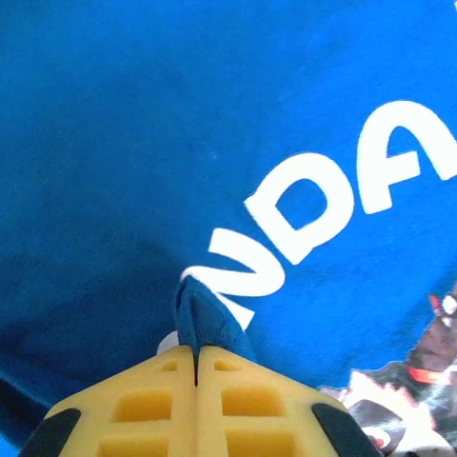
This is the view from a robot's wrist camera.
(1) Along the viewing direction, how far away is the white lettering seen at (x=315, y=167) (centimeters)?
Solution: Around 10.7 cm.
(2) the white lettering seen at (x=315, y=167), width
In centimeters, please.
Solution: Around 2.8 cm.
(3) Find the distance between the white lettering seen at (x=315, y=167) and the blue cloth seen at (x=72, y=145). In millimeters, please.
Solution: Around 72 mm.
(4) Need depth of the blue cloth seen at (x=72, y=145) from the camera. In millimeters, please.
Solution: Around 112 mm.
